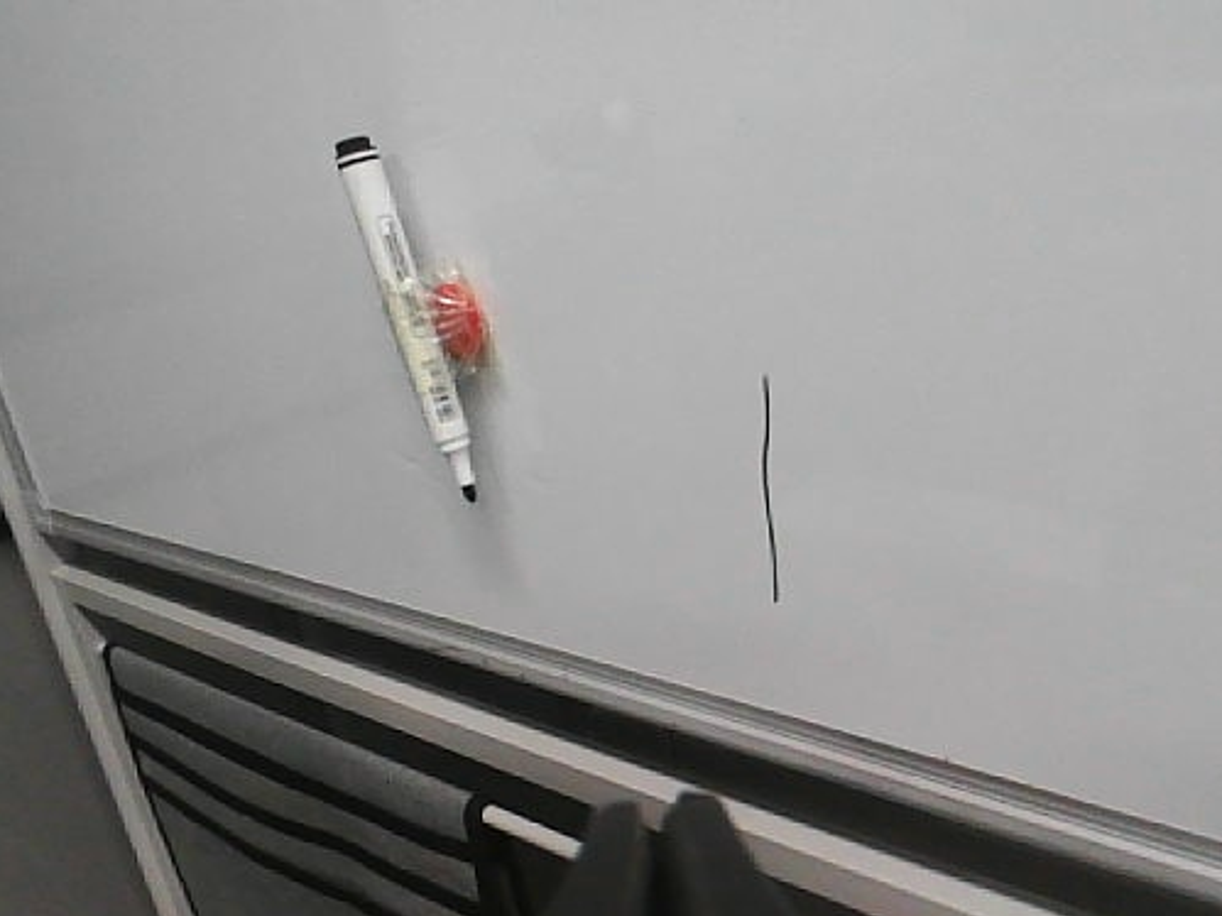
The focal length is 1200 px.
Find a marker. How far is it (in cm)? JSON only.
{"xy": [358, 165], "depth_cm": 42.3}
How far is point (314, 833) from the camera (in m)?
0.713
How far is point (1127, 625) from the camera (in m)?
0.326
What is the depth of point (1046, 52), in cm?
28.2
